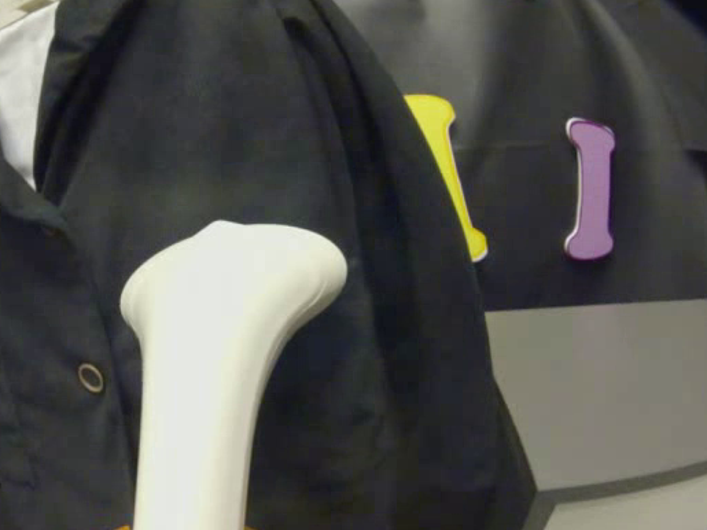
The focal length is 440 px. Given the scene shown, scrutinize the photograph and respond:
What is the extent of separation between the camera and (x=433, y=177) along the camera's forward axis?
0.290 meters

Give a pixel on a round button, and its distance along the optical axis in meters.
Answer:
(91, 375), 0.245 meters

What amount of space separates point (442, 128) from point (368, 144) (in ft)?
1.540

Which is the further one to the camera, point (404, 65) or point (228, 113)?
point (404, 65)

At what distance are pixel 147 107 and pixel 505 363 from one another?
354 millimetres

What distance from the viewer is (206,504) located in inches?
3.81

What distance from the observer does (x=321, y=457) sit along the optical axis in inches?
10.27

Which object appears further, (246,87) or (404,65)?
(404,65)

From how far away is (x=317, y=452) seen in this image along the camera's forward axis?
0.260 meters

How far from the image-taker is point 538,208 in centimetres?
72.9

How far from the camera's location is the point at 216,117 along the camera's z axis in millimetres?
256

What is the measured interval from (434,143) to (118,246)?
58.0cm

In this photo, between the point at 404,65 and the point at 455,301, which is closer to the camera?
the point at 455,301

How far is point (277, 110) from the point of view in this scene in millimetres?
262

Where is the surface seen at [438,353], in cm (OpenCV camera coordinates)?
(5.8, 6.2, 28.4)

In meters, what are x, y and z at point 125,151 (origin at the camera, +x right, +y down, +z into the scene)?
(-0.138, -0.091, 0.253)

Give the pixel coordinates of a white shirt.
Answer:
[18, 88]

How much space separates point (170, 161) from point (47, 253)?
0.109 meters

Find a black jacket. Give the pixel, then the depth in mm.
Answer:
(177, 197), 255 mm

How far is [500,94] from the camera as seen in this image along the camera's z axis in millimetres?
692

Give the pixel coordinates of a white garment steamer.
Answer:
(196, 430)
